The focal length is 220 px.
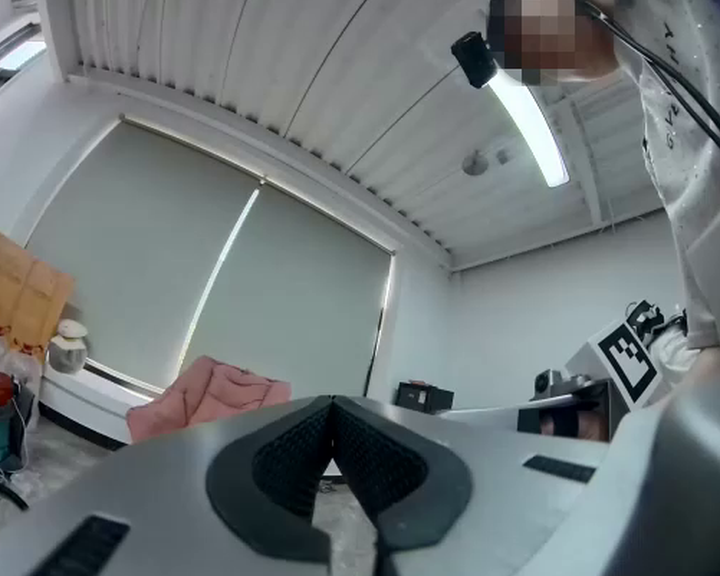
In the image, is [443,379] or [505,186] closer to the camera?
[505,186]

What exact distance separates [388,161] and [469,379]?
2.468 m

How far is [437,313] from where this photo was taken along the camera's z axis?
2.712m

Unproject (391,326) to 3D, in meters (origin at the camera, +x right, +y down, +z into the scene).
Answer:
(0.332, 0.402, 2.248)

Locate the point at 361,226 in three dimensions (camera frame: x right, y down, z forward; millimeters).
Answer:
(23, -682, 2356)

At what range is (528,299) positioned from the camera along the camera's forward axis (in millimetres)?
2179

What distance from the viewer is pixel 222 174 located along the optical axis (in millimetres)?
1580

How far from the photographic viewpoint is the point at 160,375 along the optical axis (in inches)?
42.20

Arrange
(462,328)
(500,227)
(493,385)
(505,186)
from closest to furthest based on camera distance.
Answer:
(505,186) → (493,385) → (500,227) → (462,328)

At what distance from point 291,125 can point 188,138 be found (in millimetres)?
939

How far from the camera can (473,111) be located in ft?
4.241

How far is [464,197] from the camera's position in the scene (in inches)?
82.79

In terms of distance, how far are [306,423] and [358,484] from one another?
4.0 cm

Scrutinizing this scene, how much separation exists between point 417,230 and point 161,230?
2.624m

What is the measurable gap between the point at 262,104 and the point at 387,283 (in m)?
2.223

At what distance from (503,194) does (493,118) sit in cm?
83.4

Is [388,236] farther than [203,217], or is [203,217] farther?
[388,236]

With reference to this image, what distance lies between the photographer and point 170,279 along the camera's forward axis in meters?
1.221

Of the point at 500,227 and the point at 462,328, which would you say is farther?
the point at 462,328

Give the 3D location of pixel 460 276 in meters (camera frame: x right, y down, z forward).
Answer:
(1.429, -0.165, 3.002)

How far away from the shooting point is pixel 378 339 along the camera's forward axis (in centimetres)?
230.5

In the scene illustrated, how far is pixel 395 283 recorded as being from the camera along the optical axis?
248.4 centimetres

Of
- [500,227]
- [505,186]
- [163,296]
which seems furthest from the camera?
[500,227]
